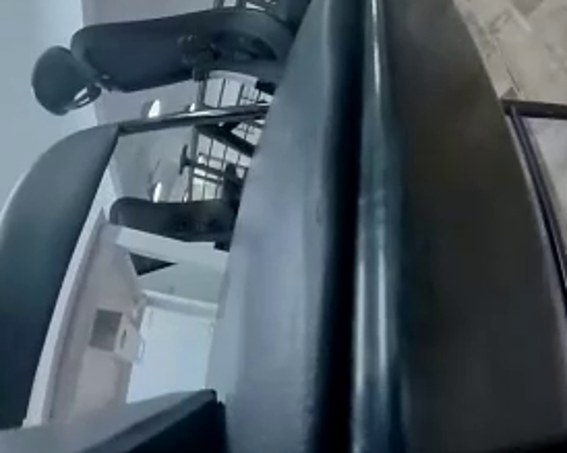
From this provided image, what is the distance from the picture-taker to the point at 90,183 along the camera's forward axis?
0.442 meters

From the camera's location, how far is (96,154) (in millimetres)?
453

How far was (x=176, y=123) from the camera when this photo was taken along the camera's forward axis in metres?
0.445

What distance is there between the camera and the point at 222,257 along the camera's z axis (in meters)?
0.902
